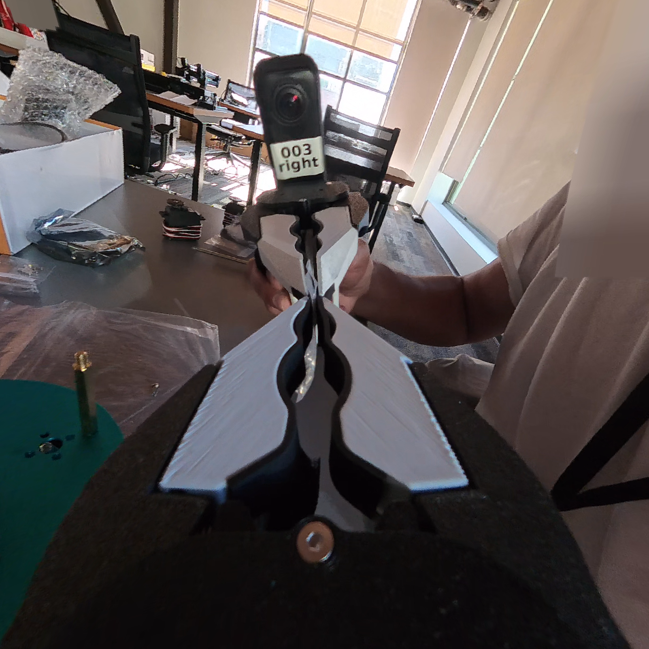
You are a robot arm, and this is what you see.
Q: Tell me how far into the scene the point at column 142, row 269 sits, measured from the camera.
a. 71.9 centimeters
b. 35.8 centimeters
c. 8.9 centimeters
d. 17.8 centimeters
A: b
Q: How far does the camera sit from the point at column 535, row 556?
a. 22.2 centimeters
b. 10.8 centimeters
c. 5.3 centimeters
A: c
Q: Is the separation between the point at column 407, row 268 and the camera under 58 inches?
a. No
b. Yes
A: a
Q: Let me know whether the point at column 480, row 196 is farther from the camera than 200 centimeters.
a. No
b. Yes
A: b
